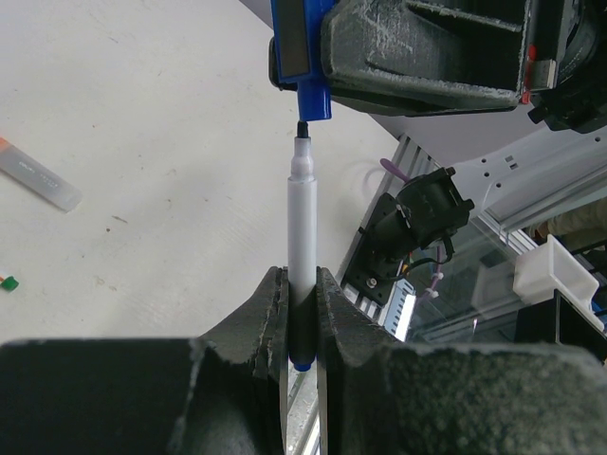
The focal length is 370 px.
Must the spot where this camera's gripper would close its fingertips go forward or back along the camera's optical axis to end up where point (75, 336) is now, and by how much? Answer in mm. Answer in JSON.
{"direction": "forward", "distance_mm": 156}

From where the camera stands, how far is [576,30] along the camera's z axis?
18.1cm

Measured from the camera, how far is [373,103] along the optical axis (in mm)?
129

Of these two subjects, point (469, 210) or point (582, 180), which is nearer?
point (469, 210)

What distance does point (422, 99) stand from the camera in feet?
0.38

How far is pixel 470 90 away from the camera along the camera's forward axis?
11.7 centimetres

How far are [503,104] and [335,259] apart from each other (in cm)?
38.1

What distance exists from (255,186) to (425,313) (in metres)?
0.31

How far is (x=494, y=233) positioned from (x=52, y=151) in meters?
0.76

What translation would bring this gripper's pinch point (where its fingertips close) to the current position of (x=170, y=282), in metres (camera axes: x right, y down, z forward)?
(-0.133, 0.032, 0.218)

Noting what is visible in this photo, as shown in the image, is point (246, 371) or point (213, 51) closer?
point (246, 371)

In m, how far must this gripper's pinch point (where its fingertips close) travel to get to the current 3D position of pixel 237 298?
0.26

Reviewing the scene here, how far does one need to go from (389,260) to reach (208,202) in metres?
0.26

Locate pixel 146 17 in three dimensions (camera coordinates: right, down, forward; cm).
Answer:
(-22.5, -30.6, 52.6)

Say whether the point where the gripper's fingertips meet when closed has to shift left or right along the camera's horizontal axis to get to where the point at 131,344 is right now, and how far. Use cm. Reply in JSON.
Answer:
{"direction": "left", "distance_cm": 1.6}

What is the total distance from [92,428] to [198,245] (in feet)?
1.27

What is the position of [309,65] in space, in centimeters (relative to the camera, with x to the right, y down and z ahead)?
(0.1, -4.1, 9.3)

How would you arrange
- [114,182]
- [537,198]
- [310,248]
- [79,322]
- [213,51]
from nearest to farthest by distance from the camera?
[310,248] → [79,322] → [114,182] → [213,51] → [537,198]

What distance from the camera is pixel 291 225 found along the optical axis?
0.376ft

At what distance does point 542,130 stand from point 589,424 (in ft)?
1.58

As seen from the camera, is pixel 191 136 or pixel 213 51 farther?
pixel 213 51

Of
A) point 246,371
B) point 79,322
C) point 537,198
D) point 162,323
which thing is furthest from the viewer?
point 537,198

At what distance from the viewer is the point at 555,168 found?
41.7 cm

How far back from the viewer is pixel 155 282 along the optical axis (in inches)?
14.18

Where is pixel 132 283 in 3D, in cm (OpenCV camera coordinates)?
(-16.1, 5.0, 34.8)

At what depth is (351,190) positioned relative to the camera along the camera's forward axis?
582 mm

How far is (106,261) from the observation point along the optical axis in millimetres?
346
